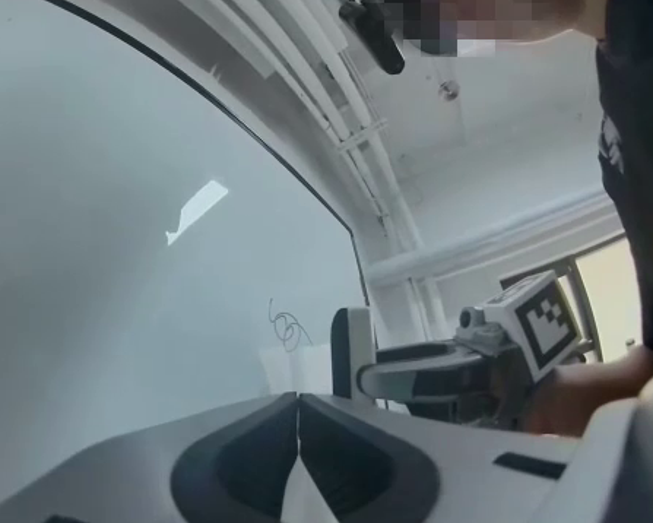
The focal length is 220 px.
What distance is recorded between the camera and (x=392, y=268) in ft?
6.132

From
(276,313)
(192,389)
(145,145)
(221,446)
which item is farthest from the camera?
(276,313)

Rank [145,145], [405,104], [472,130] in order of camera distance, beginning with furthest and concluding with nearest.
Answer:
[472,130] > [405,104] > [145,145]

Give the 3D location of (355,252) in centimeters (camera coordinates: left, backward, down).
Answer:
(-9.0, -68.0, -3.0)

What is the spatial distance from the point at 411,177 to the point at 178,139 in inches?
105.07

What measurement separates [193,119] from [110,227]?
202 millimetres

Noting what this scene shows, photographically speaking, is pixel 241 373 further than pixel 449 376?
Yes

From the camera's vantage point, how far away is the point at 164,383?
0.363 ft

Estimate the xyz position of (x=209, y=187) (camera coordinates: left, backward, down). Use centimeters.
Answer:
(12.8, -22.2, -8.6)

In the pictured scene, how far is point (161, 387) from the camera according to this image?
0.353ft

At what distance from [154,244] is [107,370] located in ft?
0.324

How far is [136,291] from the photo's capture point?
0.119 m

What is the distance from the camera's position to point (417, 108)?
1910mm

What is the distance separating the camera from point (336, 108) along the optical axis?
130.0 centimetres

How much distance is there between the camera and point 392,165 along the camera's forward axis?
7.841 feet

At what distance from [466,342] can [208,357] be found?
0.231 metres

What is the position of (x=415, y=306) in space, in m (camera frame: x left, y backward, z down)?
(-0.838, -1.988, 0.403)

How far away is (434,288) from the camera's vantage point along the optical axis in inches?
78.16

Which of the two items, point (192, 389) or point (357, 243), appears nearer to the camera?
point (192, 389)

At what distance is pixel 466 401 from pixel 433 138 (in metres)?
2.719

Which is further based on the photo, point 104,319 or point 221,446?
point 104,319

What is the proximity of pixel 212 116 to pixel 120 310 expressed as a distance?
11.89 inches

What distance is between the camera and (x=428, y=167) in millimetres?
2422
